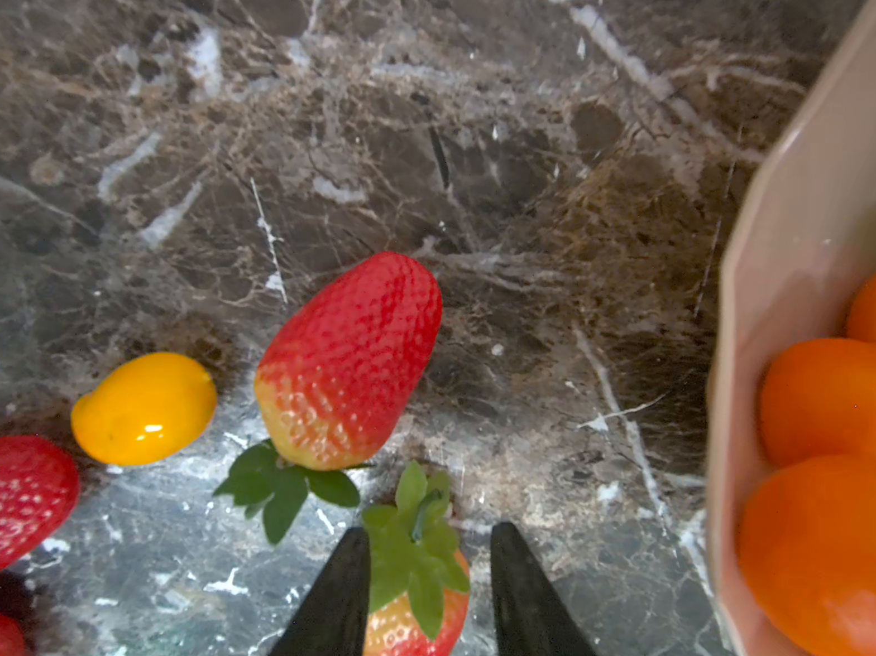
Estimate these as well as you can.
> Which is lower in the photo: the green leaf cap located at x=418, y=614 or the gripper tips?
The green leaf cap located at x=418, y=614.
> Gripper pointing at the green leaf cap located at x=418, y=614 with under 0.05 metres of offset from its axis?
Yes.
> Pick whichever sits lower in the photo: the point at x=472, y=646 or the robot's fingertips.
The point at x=472, y=646.
